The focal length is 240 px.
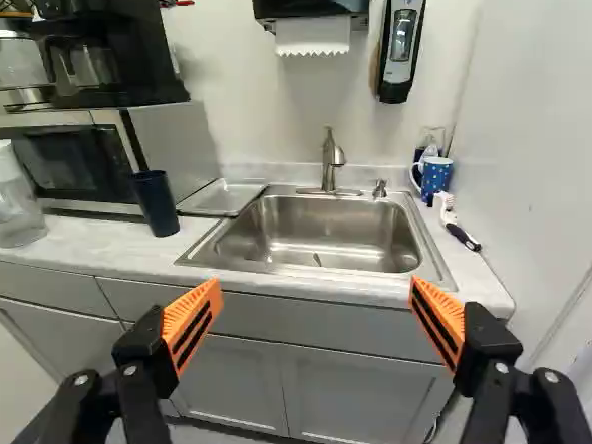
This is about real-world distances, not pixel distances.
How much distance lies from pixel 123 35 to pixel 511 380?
0.979 m

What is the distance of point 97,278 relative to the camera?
0.604 metres

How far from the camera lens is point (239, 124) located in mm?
986

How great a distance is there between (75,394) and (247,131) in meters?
1.002

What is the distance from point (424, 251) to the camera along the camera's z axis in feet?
1.841

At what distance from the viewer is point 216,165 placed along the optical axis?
1.033 metres

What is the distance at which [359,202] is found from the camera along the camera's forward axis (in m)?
0.858

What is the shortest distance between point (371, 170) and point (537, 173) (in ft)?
1.883

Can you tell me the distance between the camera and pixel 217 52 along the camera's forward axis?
2.891 ft

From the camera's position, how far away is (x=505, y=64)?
0.500m

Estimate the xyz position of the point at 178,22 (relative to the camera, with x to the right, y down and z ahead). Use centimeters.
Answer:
(-40.9, -69.5, 86.0)

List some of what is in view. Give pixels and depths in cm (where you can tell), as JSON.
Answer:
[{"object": "dark blue cup", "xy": [157, 203], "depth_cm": 64.0}, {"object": "tray", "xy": [222, 197], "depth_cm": 92.4}, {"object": "clear pitcher", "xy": [15, 213]}, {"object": "microwave", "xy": [67, 159], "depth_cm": 74.1}, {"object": "sink", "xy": [329, 203], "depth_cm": 88.6}, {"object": "paper towel", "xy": [314, 35], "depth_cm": 63.5}]

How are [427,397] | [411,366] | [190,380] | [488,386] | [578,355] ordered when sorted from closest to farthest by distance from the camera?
[488,386], [578,355], [411,366], [427,397], [190,380]

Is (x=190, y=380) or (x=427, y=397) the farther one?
(x=190, y=380)

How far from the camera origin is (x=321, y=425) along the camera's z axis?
76.9 cm

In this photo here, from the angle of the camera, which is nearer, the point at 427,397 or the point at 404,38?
the point at 427,397

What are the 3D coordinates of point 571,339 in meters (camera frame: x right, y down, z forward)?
(0.379, 0.162, 0.283)

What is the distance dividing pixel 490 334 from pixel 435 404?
698 mm
